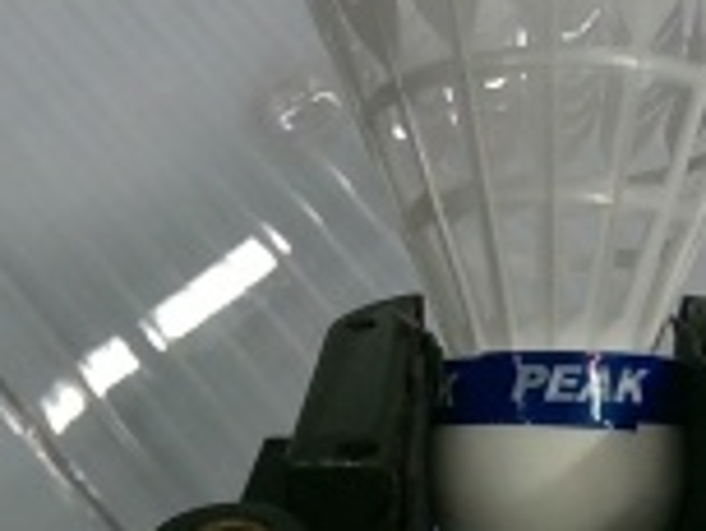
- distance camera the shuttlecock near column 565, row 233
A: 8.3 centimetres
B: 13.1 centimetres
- A
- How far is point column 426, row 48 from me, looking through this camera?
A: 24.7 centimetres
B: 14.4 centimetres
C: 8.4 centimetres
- C
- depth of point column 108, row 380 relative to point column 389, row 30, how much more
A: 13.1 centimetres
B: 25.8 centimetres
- A
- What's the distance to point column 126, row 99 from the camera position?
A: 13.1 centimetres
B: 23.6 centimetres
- B
